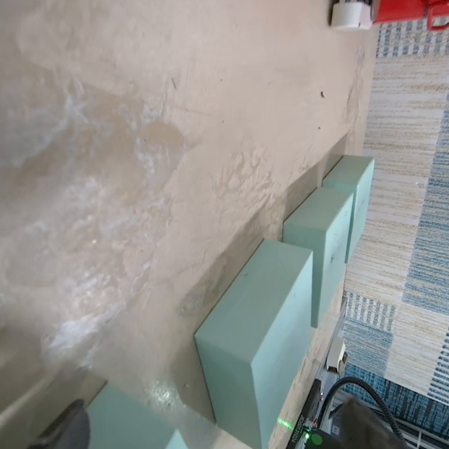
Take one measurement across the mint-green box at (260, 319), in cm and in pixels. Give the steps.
Actual size ≈ 12.3 cm
Opposite edges: (217, 425), (291, 245)
Apparent size = sqrt((291 - 217)^2 + (425 - 245)^2) = 195 px
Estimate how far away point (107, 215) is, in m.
0.107
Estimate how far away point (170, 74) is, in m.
0.118
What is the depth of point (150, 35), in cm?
10.7
